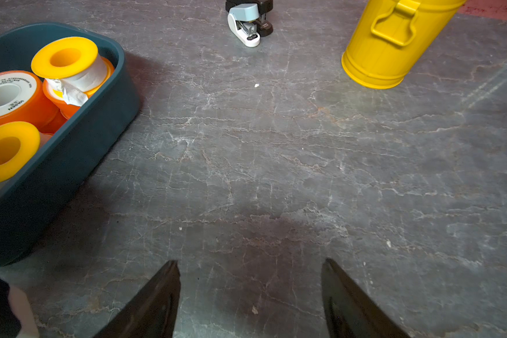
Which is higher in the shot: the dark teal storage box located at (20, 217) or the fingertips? the dark teal storage box located at (20, 217)
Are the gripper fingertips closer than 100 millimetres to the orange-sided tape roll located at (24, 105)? no
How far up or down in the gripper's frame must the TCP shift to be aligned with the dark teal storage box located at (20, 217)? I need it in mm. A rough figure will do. down: 22
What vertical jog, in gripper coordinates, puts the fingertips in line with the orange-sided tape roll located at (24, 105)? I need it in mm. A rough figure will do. up: 47
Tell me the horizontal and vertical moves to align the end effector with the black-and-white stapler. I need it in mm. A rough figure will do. left: 2, up: 153
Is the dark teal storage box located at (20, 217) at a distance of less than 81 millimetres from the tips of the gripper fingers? no
